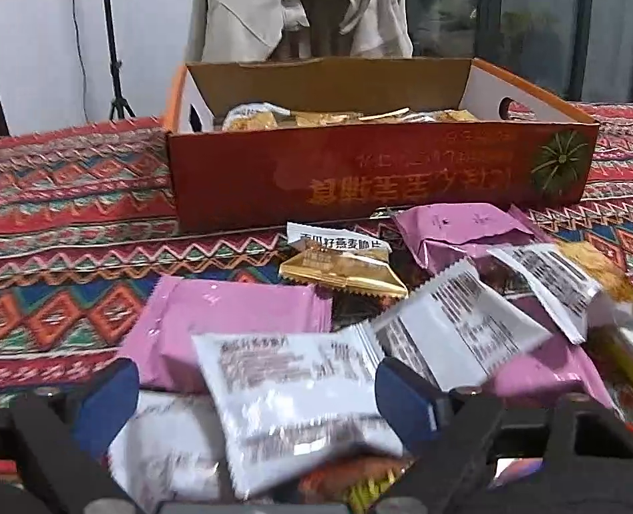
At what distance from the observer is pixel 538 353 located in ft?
0.64

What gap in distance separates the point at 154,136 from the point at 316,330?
343mm

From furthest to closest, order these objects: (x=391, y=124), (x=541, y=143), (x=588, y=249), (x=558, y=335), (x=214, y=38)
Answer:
(x=214, y=38) > (x=541, y=143) > (x=391, y=124) > (x=588, y=249) > (x=558, y=335)

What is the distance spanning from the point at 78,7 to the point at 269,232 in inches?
58.83

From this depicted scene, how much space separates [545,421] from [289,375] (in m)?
0.10

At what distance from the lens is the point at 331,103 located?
0.51m

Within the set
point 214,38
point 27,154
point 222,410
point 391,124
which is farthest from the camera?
point 214,38

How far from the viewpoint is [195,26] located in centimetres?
108.0

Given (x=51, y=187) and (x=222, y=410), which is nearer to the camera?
(x=222, y=410)

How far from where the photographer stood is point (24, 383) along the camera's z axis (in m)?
0.20

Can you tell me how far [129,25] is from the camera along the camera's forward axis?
147.1 cm

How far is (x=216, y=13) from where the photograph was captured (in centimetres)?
104.3

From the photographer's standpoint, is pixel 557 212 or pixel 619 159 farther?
pixel 619 159

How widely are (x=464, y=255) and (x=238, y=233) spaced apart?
144 millimetres

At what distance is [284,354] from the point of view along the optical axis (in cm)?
18.1

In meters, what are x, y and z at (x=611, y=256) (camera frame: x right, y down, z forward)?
(0.208, 0.001, 0.306)

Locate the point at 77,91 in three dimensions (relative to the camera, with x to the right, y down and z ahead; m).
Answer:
(-0.773, -0.543, 1.435)

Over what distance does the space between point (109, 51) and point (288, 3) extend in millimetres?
754

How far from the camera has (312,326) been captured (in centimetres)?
22.4

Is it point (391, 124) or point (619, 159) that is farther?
point (619, 159)

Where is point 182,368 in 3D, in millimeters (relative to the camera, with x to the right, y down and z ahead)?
(-55, 47, 199)

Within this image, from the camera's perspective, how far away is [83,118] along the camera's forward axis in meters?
1.52

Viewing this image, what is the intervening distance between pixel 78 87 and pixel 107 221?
4.559 feet
